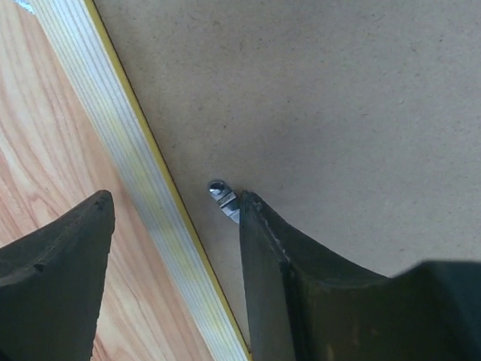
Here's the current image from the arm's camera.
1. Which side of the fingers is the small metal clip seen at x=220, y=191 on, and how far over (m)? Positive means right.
+0.019
